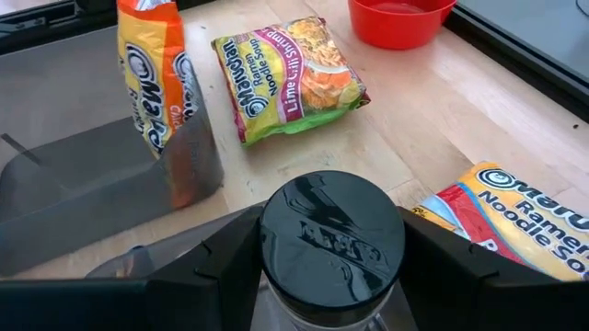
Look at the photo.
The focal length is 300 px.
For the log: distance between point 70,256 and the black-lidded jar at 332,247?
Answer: 217 millimeters
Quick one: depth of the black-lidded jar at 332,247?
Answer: 83 millimeters
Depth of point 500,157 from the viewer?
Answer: 236 millimeters
